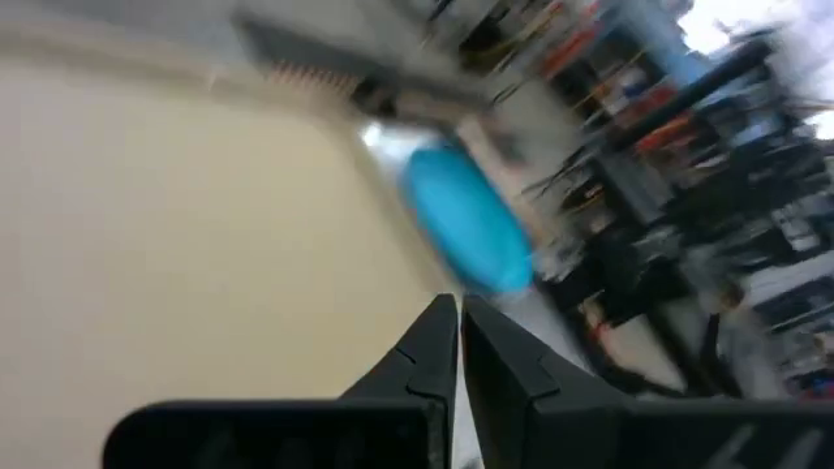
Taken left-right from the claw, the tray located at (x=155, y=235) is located 20.2 centimetres left.
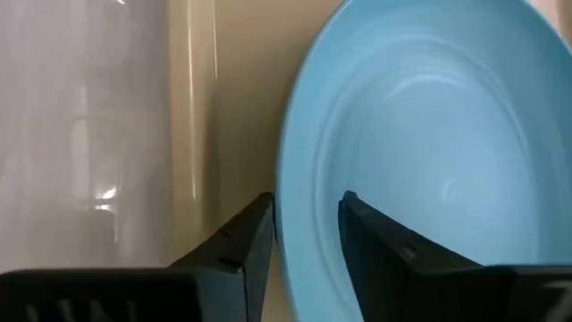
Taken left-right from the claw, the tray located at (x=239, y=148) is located 3.1 centimetres left.
